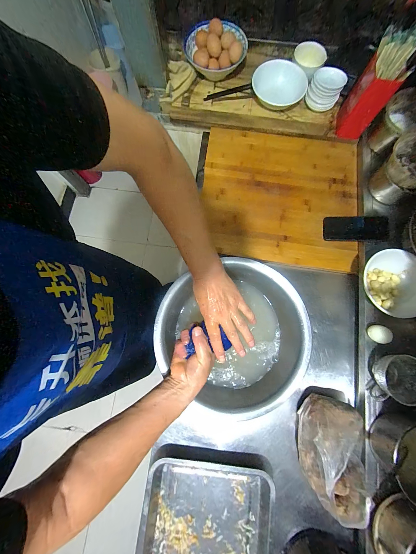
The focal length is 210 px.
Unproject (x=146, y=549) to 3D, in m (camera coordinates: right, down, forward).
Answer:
(-0.141, 0.631, 0.501)

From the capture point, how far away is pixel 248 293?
1.894ft

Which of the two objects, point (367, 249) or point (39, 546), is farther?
point (367, 249)

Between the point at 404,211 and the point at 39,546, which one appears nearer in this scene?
the point at 39,546

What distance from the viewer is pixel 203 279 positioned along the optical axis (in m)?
0.408

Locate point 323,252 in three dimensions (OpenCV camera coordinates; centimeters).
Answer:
(34.4, -7.6, 61.1)

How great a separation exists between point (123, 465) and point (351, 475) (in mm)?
483

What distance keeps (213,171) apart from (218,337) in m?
0.520

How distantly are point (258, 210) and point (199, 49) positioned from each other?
22.36 inches

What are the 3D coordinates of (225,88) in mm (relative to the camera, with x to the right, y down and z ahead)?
(66, -660, 719)

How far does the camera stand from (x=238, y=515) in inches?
20.02

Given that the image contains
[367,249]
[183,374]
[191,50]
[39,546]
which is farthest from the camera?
[191,50]

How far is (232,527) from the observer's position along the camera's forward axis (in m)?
0.506

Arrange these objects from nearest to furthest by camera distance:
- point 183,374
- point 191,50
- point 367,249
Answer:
point 183,374
point 367,249
point 191,50

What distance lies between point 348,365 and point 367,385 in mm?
67

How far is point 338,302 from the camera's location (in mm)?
613

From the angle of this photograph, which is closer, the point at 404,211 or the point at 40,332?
the point at 40,332

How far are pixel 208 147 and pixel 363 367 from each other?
0.786 meters

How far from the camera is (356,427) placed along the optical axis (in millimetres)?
454

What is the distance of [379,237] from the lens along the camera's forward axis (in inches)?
22.49

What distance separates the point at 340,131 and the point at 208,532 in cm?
115.8

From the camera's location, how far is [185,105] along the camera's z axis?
27.35 inches

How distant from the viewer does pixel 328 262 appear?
1.980 feet
